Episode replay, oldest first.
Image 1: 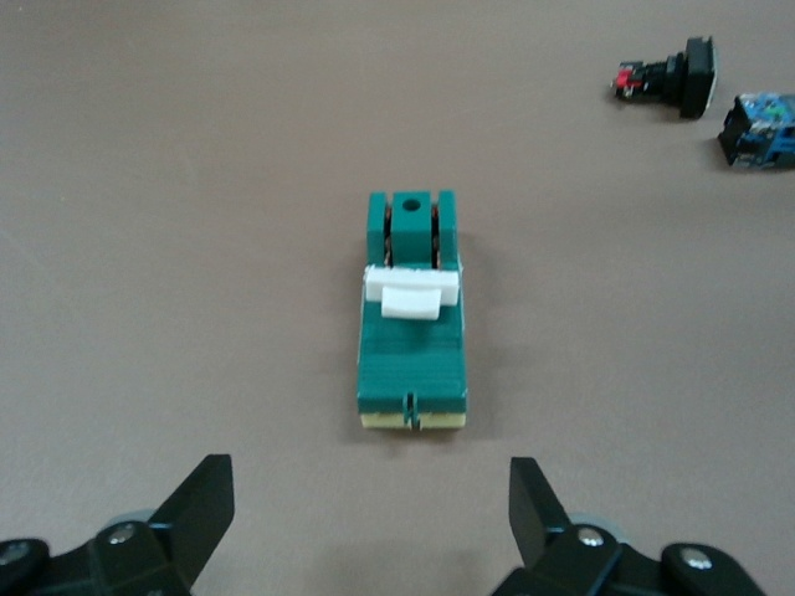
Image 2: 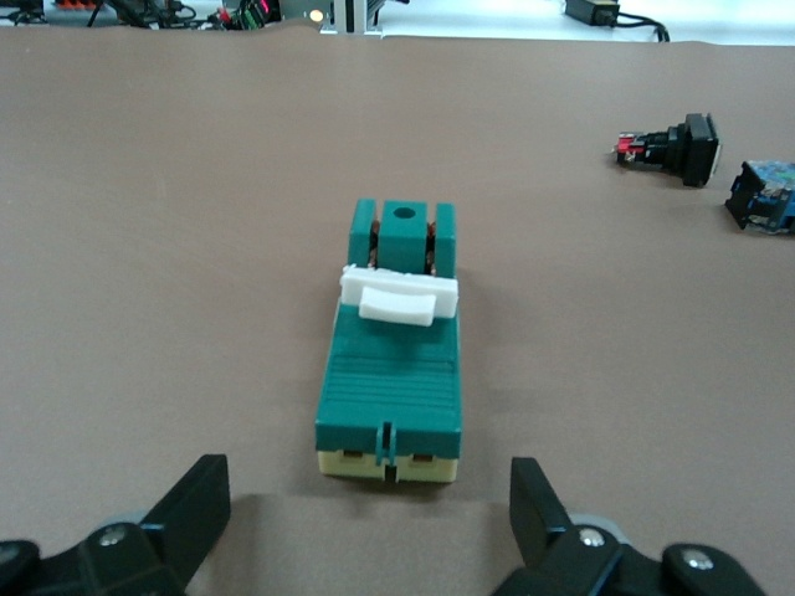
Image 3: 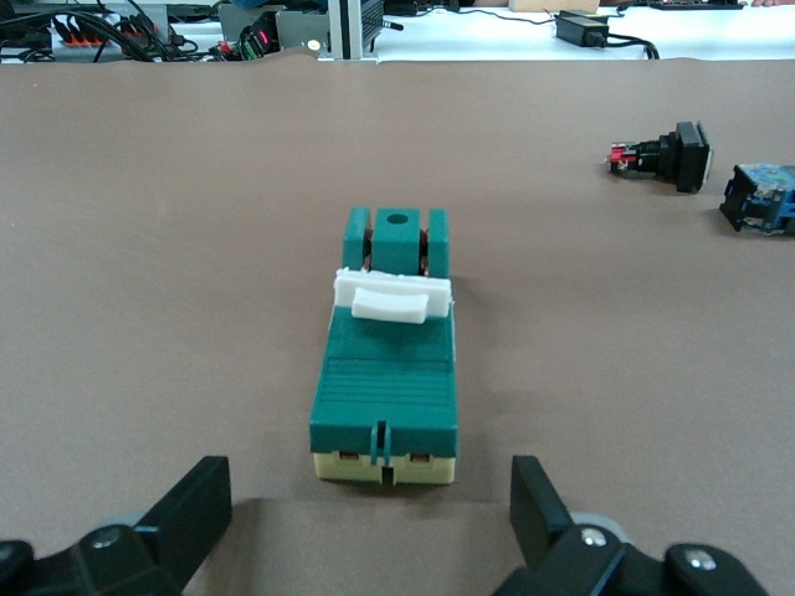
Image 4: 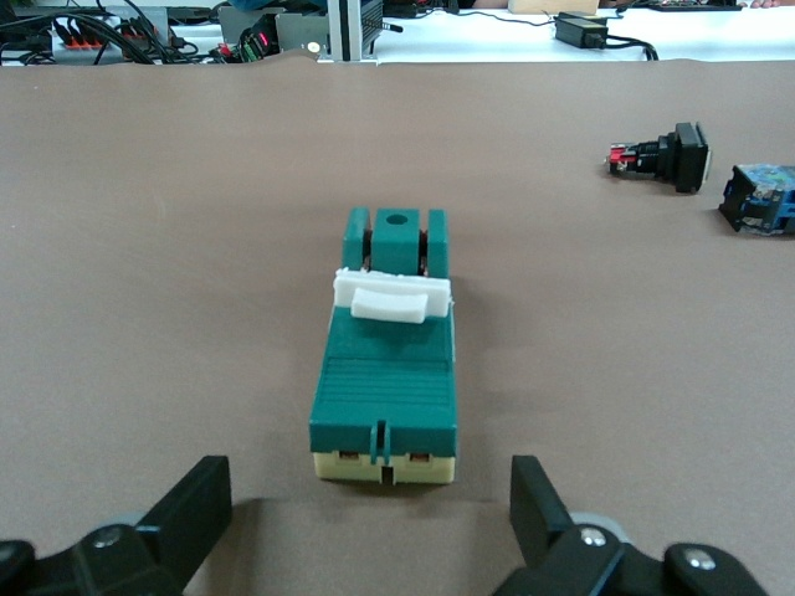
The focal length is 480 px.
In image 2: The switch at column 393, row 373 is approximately 43 mm in width.
